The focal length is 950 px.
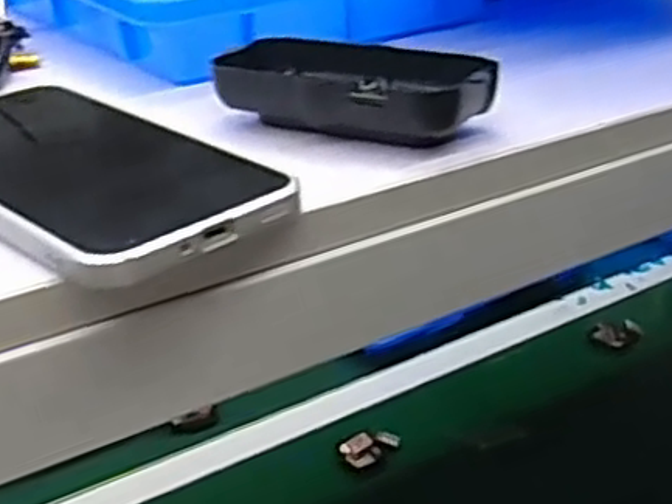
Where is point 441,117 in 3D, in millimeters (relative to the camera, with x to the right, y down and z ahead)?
(37, -48, 336)

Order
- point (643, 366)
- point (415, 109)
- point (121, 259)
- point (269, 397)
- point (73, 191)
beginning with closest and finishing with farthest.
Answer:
point (121, 259) < point (73, 191) < point (415, 109) < point (269, 397) < point (643, 366)

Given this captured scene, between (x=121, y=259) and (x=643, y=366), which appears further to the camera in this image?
(x=643, y=366)

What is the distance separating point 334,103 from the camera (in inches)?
13.64

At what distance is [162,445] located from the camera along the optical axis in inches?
34.63

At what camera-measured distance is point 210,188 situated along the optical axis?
30.2cm

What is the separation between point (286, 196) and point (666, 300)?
0.879m

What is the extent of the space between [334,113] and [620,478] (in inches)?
35.54

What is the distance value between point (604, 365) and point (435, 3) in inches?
28.20

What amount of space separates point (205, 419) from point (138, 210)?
0.631 metres

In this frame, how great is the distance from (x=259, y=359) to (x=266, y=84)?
3.421 feet

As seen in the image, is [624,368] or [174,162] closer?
[174,162]

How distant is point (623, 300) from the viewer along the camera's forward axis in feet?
3.523

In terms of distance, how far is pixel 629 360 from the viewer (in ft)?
3.610

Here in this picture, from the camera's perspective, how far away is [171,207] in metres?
0.290

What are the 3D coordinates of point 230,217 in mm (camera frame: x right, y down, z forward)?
(-31, -10, 283)

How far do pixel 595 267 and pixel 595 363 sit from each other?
0.115 meters

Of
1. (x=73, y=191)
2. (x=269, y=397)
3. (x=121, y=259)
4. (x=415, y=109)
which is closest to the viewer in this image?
(x=121, y=259)

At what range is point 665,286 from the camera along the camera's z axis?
1.071 meters

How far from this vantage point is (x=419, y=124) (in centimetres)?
33.9

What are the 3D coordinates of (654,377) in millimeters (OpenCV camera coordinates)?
(371, 147, 1097)

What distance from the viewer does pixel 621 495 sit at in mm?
1121

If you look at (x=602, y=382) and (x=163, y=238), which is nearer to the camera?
(x=163, y=238)
